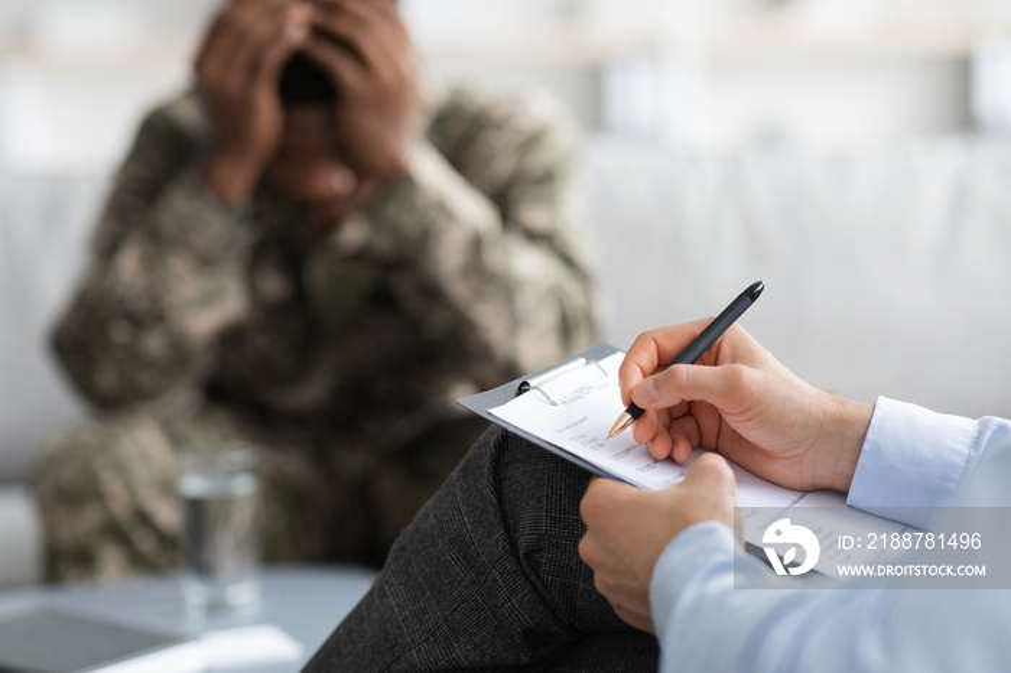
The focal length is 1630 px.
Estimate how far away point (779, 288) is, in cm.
189.9
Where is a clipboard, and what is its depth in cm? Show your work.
Pixel: (555, 393)
Edge pixels: (464, 407), (605, 376)
Apparent size = sqrt((605 - 464)^2 + (407 - 376)^2) = 144 px
Actual size: about 8.9 cm
Depth = focal length * actual size / apparent size = 1630 * 8.9 / 144 = 100.7 cm
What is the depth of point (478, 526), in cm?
100.5
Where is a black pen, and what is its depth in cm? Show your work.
Pixel: (698, 347)
Edge pixels: (608, 436), (761, 282)
Apparent size = sqrt((761 - 608)^2 + (436 - 282)^2) = 217 px
Actual size: about 13.2 cm
Depth = focal length * actual size / apparent size = 1630 * 13.2 / 217 = 99.2 cm
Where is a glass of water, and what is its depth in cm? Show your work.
Pixel: (220, 529)
Edge pixels: (218, 446), (223, 610)
Apparent size = sqrt((223 - 218)^2 + (610 - 446)^2) = 164 px
Actual size: about 14.8 cm
Depth = focal length * actual size / apparent size = 1630 * 14.8 / 164 = 147.1 cm
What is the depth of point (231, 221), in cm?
183.3
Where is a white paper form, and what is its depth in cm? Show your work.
Pixel: (654, 474)
Edge pixels: (513, 399), (906, 529)
Apparent size = sqrt((906 - 513)^2 + (529 - 399)^2) = 414 px
Actual size: about 24.2 cm
Depth = focal length * actual size / apparent size = 1630 * 24.2 / 414 = 95.3 cm
